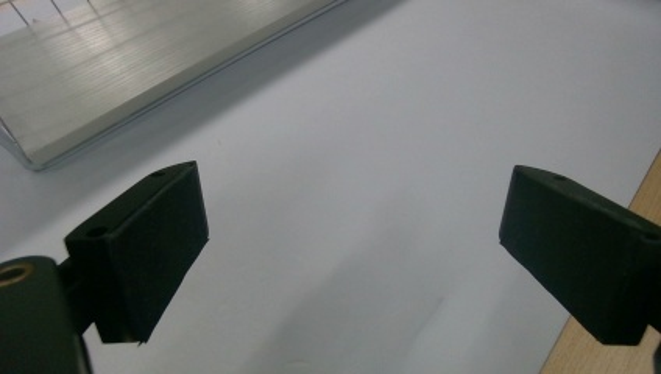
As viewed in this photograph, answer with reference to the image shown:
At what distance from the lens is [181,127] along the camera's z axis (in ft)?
0.727

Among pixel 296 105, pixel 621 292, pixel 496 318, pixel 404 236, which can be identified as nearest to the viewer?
pixel 621 292

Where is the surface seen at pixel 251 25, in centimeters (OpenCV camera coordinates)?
(-6.2, -12.6, 26.4)

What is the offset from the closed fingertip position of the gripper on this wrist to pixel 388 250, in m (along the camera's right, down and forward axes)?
(0.019, 0.029, 0.055)

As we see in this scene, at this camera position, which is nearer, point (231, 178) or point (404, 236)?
point (404, 236)

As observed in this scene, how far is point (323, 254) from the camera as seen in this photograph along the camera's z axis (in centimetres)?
16.6

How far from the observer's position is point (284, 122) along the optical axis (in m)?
0.221

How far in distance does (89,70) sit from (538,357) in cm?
31.3

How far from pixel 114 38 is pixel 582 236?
31.6cm

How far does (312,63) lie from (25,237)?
207 millimetres

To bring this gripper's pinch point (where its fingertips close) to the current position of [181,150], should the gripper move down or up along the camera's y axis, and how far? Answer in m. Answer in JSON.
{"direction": "up", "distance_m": 0.025}

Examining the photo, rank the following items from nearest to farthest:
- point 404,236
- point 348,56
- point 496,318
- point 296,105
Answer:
point 496,318
point 404,236
point 296,105
point 348,56

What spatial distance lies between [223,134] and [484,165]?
16.0 centimetres

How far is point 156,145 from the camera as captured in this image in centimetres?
21.2

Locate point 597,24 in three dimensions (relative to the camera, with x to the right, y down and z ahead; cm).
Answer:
(22.2, -13.5, 27.9)

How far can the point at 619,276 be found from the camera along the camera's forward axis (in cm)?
6.5

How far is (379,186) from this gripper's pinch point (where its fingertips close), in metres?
0.080

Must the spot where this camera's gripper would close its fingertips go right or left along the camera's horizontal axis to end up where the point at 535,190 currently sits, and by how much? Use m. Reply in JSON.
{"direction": "right", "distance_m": 0.042}

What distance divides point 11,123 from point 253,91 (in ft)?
0.487

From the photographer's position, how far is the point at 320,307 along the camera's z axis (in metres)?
0.151

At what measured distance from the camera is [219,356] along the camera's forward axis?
5.53 inches

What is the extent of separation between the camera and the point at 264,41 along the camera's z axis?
26.8cm

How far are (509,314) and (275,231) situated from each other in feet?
0.377

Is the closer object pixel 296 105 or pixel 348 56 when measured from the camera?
pixel 296 105

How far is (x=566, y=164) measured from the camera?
195mm

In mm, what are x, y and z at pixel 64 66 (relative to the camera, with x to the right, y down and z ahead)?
(-191, -87, 241)

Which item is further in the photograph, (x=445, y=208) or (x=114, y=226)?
(x=445, y=208)
